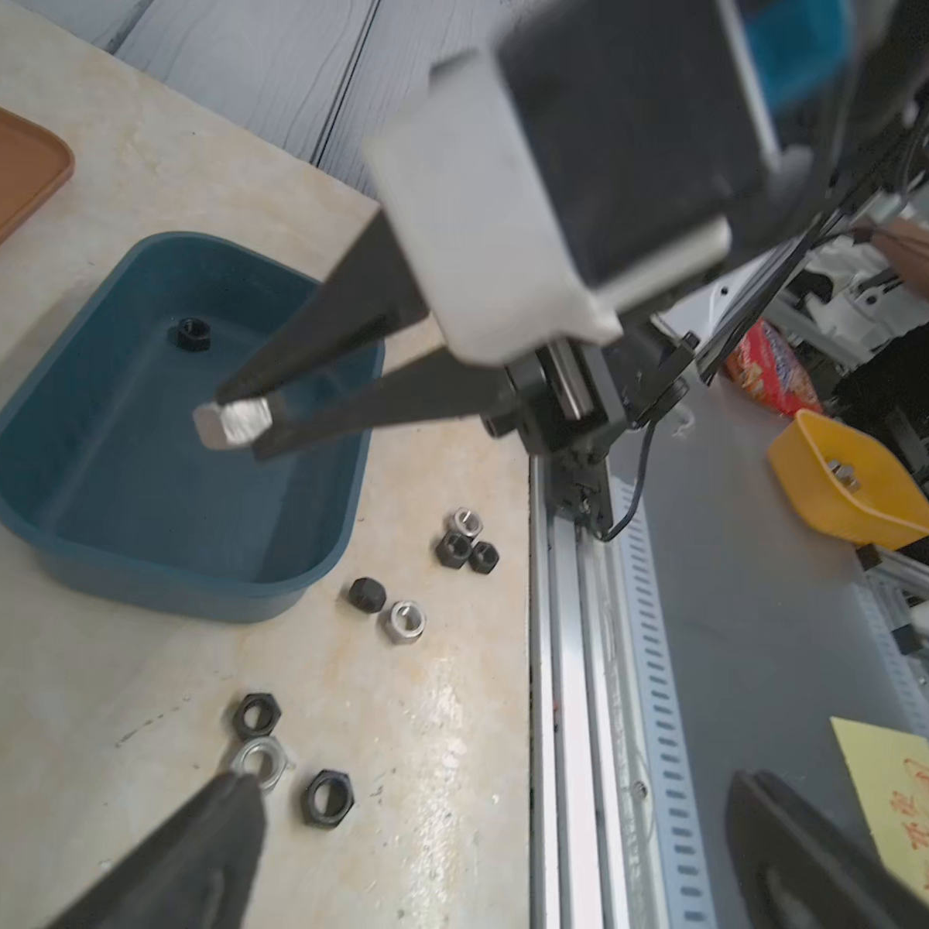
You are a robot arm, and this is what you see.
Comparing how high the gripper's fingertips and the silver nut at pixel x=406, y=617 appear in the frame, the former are lower.
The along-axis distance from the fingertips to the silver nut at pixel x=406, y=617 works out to 21cm.
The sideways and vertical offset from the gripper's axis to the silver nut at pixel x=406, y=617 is 5cm to the left and 14cm down.
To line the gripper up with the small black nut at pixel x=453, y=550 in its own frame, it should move 2cm to the left and 12cm down.
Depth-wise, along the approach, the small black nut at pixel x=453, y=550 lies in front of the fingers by 27cm.
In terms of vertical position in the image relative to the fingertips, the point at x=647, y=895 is further down.
